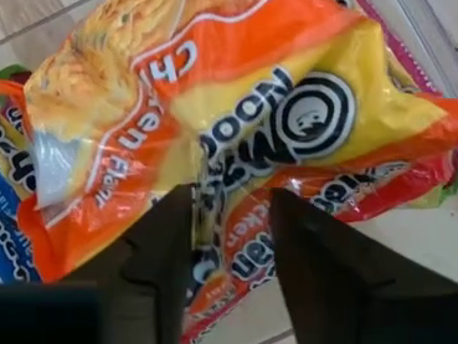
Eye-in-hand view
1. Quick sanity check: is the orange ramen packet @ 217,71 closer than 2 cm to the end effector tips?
no
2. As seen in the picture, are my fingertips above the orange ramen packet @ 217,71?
no
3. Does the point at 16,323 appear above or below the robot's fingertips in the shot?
below
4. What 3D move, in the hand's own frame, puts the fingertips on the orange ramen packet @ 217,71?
0.4 cm to the left / 3.3 cm up / 1.4 cm forward
